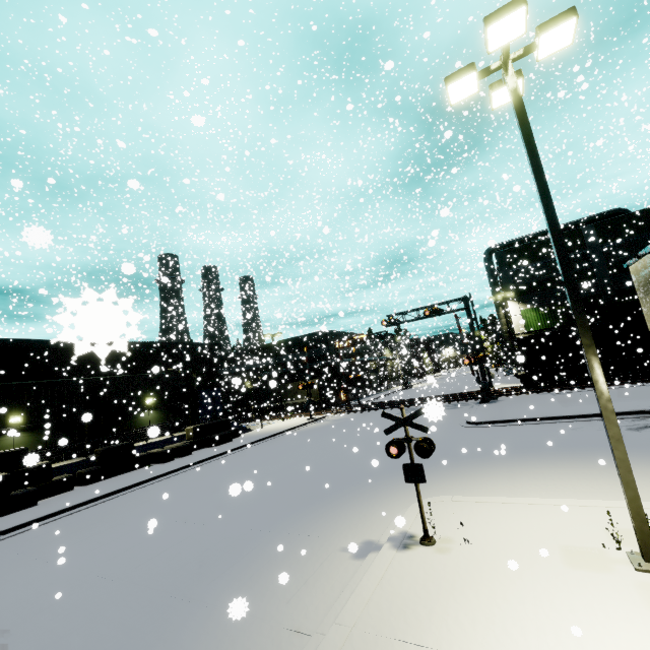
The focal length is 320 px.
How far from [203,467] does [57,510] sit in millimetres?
7070

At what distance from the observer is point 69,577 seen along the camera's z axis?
28.6ft

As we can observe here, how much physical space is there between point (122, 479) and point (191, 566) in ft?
45.0

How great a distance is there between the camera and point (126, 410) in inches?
949

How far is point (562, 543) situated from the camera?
6.34 metres

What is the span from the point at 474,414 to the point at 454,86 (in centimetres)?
1964

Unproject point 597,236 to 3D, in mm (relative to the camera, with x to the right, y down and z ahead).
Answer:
(27322, -8904, 32562)

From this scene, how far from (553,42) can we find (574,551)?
999 cm

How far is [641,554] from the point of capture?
548 cm

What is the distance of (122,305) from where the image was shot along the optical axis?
2.65 ft

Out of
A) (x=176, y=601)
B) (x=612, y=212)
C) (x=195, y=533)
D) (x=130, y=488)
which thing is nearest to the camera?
(x=176, y=601)

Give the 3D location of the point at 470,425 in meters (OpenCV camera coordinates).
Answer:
(8.80, 6.04, 19.62)

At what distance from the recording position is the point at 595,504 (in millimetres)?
7574

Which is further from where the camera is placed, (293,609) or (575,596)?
(293,609)

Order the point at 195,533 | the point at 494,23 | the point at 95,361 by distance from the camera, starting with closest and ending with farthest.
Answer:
1. the point at 494,23
2. the point at 195,533
3. the point at 95,361

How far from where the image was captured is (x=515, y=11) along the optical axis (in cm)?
590

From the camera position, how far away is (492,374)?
120 ft

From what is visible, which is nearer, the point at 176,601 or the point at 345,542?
the point at 176,601

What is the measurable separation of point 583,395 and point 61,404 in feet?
117

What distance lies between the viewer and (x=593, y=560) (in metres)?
5.73

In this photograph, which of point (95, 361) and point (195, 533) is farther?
point (95, 361)

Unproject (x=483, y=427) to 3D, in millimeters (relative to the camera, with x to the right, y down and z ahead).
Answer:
(9170, 5889, 18750)

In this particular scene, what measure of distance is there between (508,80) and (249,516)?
1390cm
